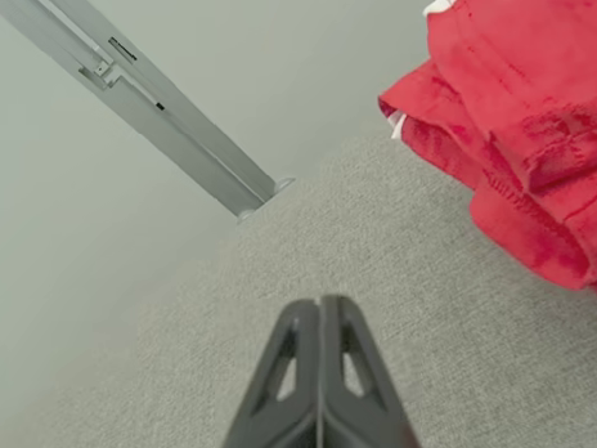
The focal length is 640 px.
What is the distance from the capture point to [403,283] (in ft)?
0.92

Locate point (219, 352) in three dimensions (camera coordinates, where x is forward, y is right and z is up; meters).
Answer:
(0.358, -0.044, -0.073)

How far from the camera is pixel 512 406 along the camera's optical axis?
204 mm

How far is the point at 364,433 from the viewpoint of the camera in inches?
2.94

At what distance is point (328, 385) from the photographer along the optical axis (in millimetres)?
83

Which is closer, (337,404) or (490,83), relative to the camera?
(337,404)

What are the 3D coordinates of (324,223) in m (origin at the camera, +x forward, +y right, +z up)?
(0.371, 0.016, 0.000)

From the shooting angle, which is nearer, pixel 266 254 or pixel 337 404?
pixel 337 404

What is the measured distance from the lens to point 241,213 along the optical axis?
856 millimetres

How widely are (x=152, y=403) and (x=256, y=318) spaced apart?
0.284 ft

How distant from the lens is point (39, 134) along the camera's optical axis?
792 millimetres

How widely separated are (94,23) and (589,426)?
2.249ft

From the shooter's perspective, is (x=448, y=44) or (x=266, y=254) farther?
(x=266, y=254)

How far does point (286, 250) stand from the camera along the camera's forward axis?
38.4 centimetres

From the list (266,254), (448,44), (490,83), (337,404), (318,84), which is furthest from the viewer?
(318,84)

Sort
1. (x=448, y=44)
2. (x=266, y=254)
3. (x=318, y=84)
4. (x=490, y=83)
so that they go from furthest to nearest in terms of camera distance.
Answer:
(x=318, y=84)
(x=266, y=254)
(x=448, y=44)
(x=490, y=83)

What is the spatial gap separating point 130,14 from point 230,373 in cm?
51.8

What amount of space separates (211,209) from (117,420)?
48.4 cm

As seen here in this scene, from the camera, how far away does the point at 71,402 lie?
476 mm

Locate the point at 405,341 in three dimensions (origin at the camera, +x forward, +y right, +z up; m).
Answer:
(0.255, 0.044, -0.048)

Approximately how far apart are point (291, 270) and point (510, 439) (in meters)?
0.18

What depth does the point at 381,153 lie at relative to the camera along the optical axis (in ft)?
1.26

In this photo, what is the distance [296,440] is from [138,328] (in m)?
0.43
